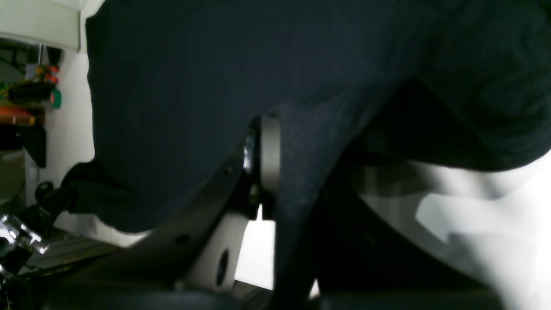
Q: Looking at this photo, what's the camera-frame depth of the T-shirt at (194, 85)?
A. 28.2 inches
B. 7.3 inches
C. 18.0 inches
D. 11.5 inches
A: D
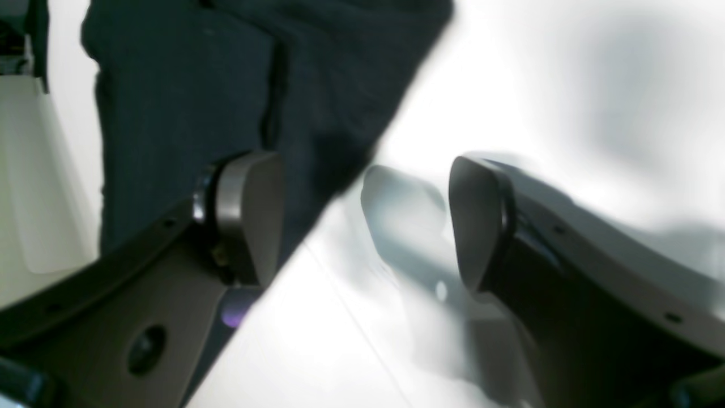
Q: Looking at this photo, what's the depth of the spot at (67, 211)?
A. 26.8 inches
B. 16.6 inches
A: A
